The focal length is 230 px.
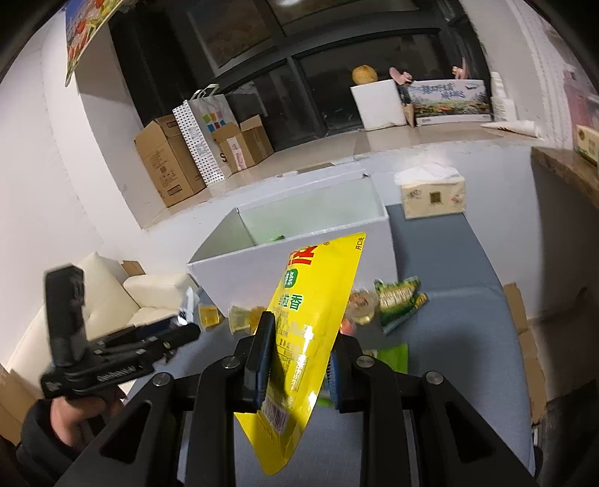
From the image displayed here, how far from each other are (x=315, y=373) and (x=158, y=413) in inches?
2.26

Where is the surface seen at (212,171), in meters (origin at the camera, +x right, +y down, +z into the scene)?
(-0.348, -0.367, 0.872)

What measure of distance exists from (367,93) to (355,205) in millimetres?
528

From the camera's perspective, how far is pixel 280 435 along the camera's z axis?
7.3 centimetres

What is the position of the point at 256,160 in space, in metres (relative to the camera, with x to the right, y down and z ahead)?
(-0.161, -0.402, 0.876)

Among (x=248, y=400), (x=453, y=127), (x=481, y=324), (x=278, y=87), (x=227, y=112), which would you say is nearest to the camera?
(x=248, y=400)

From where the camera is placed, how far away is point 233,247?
443mm

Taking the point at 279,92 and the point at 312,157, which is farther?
the point at 279,92

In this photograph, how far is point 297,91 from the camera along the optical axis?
82.9 cm

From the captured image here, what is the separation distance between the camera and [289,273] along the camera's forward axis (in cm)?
11.9

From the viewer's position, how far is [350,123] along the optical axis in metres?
0.87

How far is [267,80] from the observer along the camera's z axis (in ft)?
2.71

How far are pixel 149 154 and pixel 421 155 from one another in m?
1.02

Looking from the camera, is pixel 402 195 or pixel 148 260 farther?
pixel 148 260

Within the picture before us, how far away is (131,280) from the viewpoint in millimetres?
1078

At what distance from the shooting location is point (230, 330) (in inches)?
13.55

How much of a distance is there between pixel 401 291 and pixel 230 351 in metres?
0.25

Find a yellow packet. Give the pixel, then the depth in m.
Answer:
(318, 299), 0.096 m
